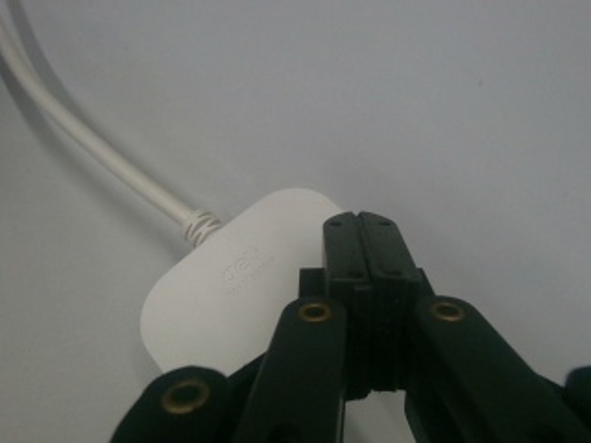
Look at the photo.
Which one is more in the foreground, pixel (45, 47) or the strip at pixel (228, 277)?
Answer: The strip at pixel (228, 277)
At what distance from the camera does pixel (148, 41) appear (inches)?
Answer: 8.6 in
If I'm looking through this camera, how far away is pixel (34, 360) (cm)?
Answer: 13.9 cm
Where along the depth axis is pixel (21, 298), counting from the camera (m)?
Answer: 0.151 m
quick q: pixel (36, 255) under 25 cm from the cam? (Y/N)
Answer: Y
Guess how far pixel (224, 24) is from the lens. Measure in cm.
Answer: 22.3 cm
